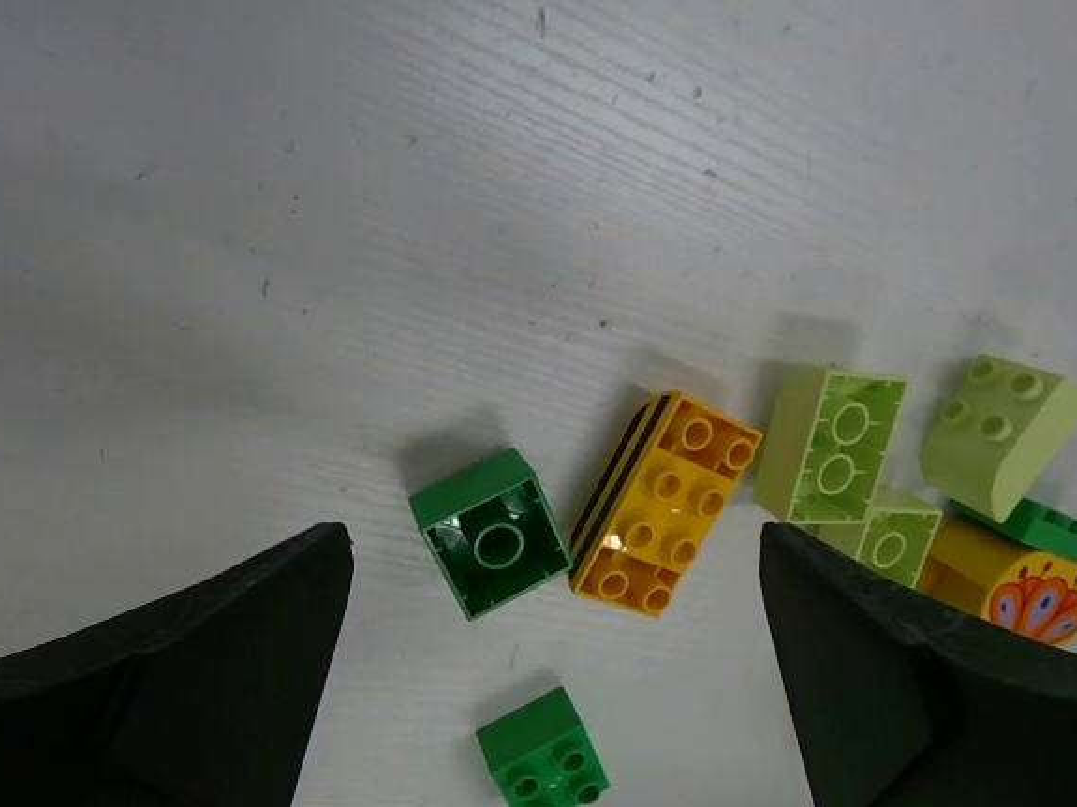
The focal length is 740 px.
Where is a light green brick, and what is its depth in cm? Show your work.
Location: (828, 435)
Opposite edges: (769, 429), (882, 460)
Apparent span = √((882 - 769)² + (460 - 429)²) = 117 px
Actual span ≈ 3.6 cm
Depth = focal length × actual span / apparent span = 740 × 3.6 / 117 = 22.8 cm
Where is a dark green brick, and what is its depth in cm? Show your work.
Location: (542, 759)
Opposite edges: (499, 785), (589, 738)
Apparent span = √((589 - 499)² + (785 - 738)²) = 102 px
Actual span ≈ 3.0 cm
Depth = focal length × actual span / apparent span = 740 × 3.0 / 102 = 21.8 cm
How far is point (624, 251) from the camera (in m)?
0.19
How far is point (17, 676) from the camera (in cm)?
7.6
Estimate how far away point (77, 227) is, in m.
0.15
